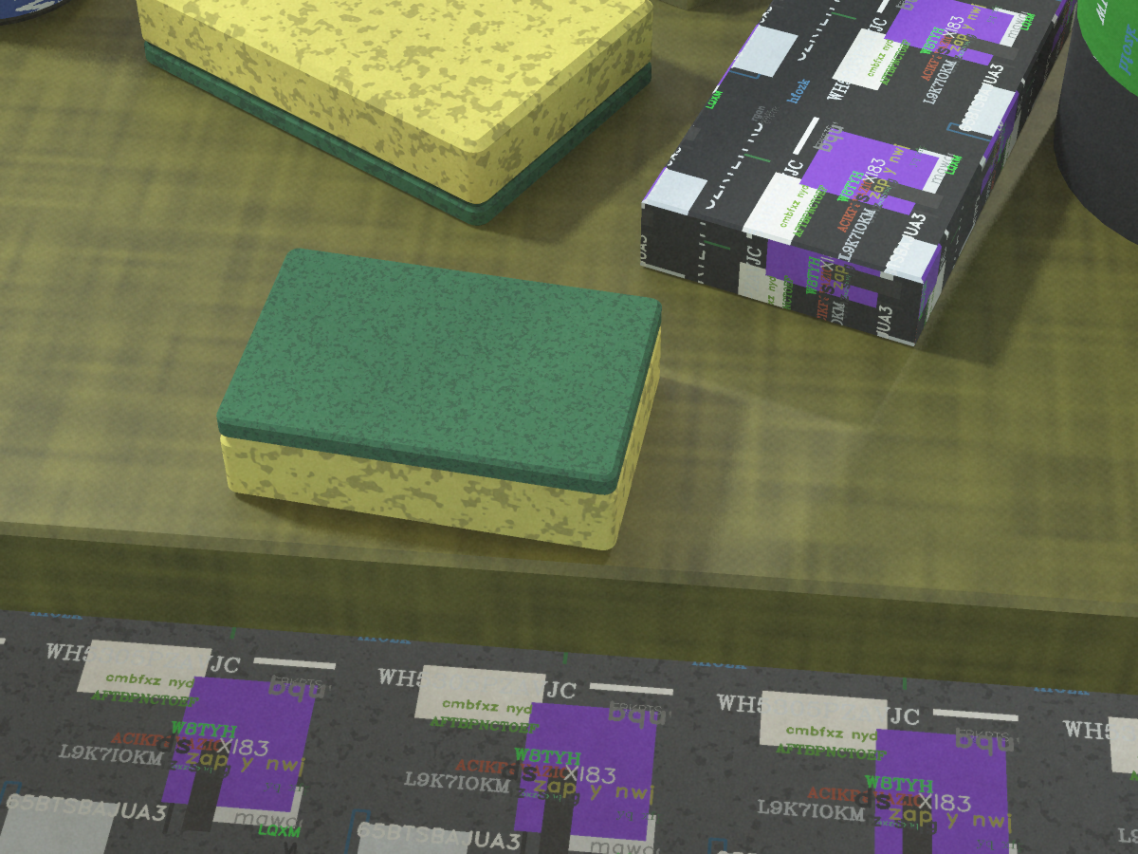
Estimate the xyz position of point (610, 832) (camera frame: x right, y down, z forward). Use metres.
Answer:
(0.023, 0.225, 1.295)

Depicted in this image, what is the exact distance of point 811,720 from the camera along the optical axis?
1.347 meters

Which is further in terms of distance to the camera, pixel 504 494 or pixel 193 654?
pixel 193 654

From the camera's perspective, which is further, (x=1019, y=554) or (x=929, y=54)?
(x=929, y=54)

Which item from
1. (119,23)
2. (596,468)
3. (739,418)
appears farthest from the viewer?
(119,23)

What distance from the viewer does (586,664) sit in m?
1.376

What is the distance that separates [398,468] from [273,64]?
136 mm

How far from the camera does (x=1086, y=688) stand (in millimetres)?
501

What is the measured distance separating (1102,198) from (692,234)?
0.102 metres

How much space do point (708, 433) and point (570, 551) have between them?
0.151 ft

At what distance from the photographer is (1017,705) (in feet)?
4.441

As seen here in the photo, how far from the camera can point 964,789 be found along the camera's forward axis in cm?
131.4

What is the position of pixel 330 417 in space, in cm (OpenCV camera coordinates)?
(-5.0, -0.2, 48.7)

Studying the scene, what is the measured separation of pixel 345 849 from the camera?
1289mm

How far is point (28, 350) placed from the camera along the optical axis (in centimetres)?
53.6

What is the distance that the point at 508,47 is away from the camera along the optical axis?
0.571 meters

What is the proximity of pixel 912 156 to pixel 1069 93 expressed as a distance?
4.6 cm
